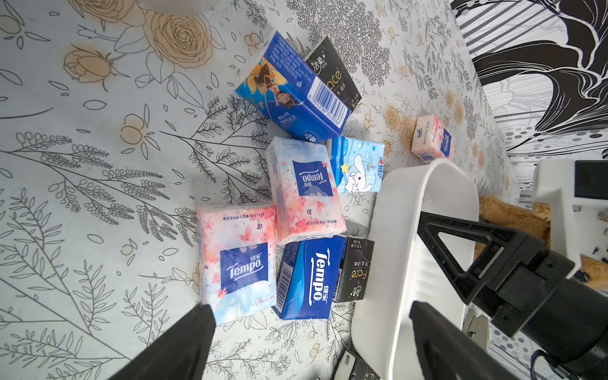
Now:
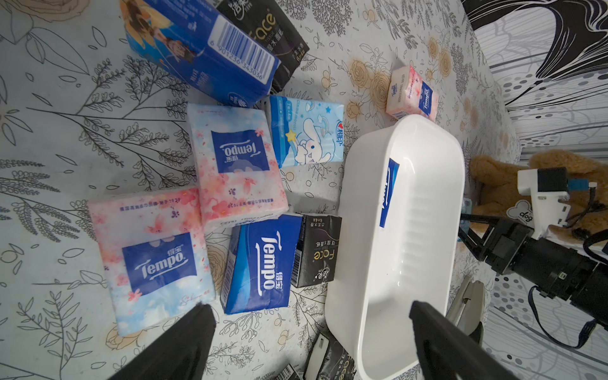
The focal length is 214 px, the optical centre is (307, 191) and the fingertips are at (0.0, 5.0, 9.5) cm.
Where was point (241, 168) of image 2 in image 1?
[314, 193]
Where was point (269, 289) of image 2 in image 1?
[317, 300]
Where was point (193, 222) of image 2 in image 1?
[270, 234]
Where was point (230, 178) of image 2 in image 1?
[307, 200]
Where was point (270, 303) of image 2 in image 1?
[316, 314]
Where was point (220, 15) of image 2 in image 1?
[316, 76]
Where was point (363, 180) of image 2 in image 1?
[398, 210]
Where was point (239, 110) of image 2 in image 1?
[310, 145]
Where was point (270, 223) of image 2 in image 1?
[323, 240]
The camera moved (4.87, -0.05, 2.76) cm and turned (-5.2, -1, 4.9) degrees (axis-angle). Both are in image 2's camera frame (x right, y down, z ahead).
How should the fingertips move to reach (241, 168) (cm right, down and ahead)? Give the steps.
Match in image 1: (314, 193)
Lens distortion: small
Corrected for the turn = (314, 193) rotated by (5.2, 1, -4.9) degrees = (317, 173)
Parallax in x = 317 - 241 = 76 px
Pixels from centre = 317 - 307 = 10 px
Depth = (focal length · move right - pixels from centre · move ahead) / parallax = (214 · 4.87 - 10 · 2.76) / 76 = (1042.18 - 27.6) / 76 = 1014.58 / 76 = 13.3 cm
Right of the camera = (x - centre x) · depth / focal length = (241 - 307) · 13.3 / 214 = -4.1 cm
Down from the camera = (y - centre y) · depth / focal length = (168 - 191) · 13.3 / 214 = -1.4 cm
Offset = (right, down, depth) - fingertips = (-4.1, -1.4, 13.3) - (0.0, 5.0, 9.5) = (-4.1, -6.4, 3.8) cm
Between the fingers? no
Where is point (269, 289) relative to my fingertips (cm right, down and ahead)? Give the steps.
Match in image 1: (317, 300)
Lens distortion: small
Corrected for the turn = (317, 300) rotated by (5.2, 1, -4.9) degrees = (328, 275)
Parallax in x = 328 - 269 = 59 px
Pixels from centre = 328 - 307 = 21 px
Depth = (focal length · move right - pixels from centre · move ahead) / parallax = (214 · 4.87 - 21 · 2.76) / 59 = (1042.18 - 57.96) / 59 = 984.22 / 59 = 16.7 cm
Right of the camera ≈ -3.0 cm
Down from the camera ≈ 7.1 cm
Offset = (right, down, depth) - fingertips = (-3.0, 7.1, 16.7) - (0.0, 5.0, 9.5) = (-3.0, 2.1, 7.2) cm
Between the fingers? no
